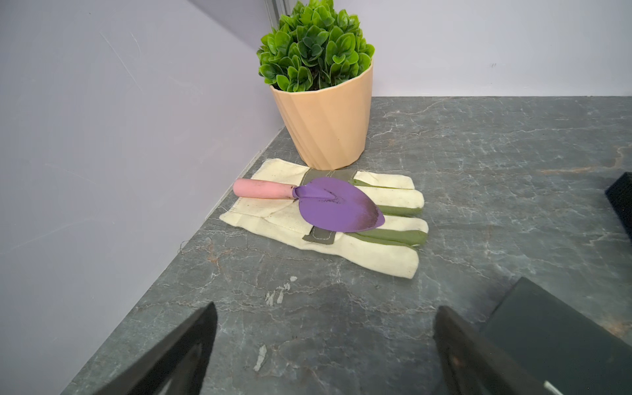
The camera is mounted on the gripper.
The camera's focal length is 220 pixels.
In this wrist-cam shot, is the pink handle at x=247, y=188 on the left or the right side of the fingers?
left
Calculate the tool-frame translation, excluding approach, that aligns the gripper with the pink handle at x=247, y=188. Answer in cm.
left by 9.8 cm, then down by 4.4 cm
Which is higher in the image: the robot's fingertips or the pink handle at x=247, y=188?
the pink handle at x=247, y=188
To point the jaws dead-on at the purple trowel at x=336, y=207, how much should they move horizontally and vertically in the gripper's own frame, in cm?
right by 2.2 cm, then down by 4.0 cm
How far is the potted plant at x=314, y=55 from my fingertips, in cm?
25.7 cm
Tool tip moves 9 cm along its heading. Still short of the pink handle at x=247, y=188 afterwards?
yes
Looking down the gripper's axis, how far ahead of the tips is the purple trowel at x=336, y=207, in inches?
6.3 in
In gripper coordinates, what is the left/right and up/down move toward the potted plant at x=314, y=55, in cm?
left by 0.2 cm, then up by 10.7 cm
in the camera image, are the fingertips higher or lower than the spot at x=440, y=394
higher
